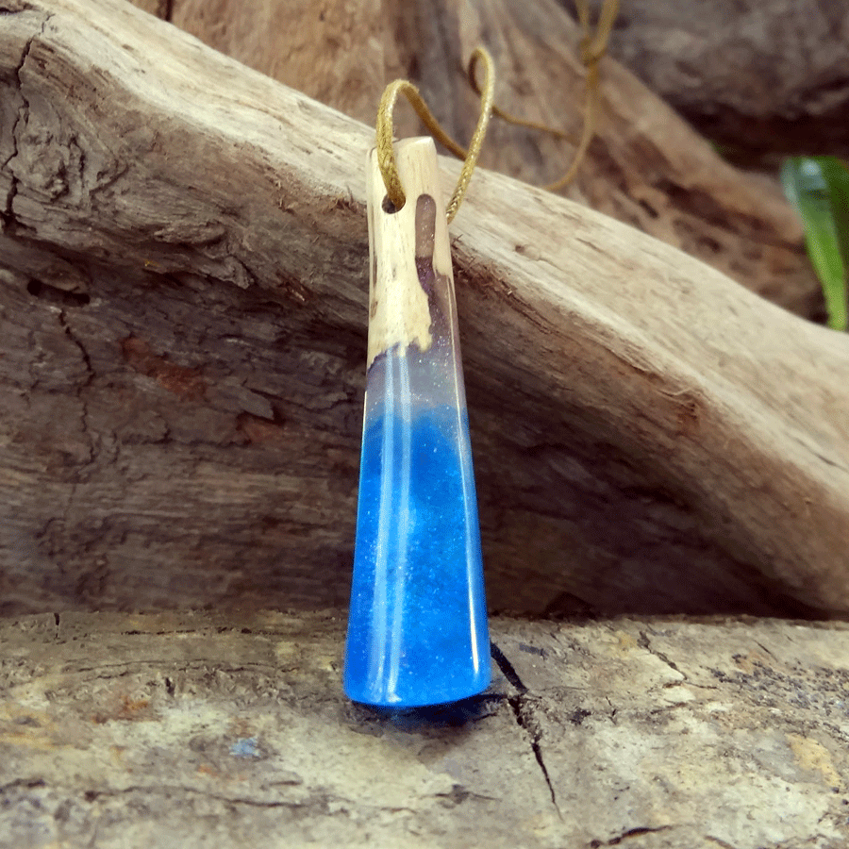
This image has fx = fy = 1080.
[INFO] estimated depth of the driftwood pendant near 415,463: 12 centimetres
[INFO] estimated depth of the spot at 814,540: 15 centimetres
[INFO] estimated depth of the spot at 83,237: 13 centimetres
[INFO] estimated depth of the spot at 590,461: 15 centimetres
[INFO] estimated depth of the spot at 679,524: 16 centimetres
